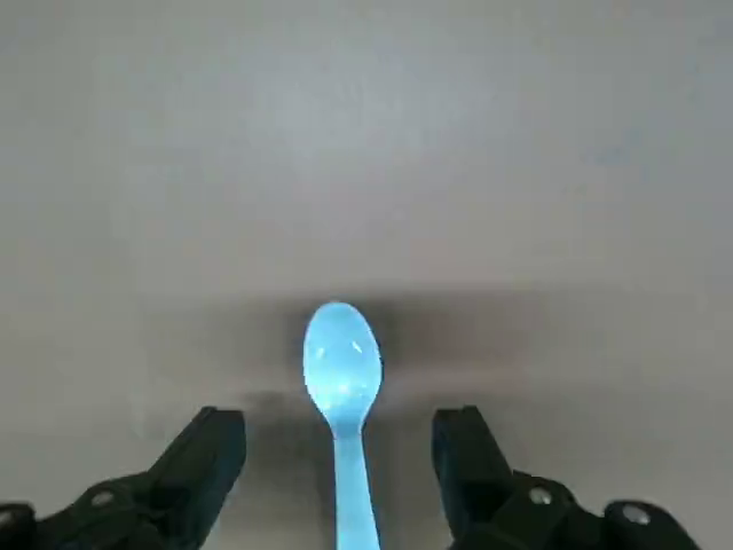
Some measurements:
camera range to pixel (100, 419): 20.2 cm
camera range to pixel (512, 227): 18.8 cm
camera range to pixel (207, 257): 19.1 cm
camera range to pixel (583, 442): 20.1 cm
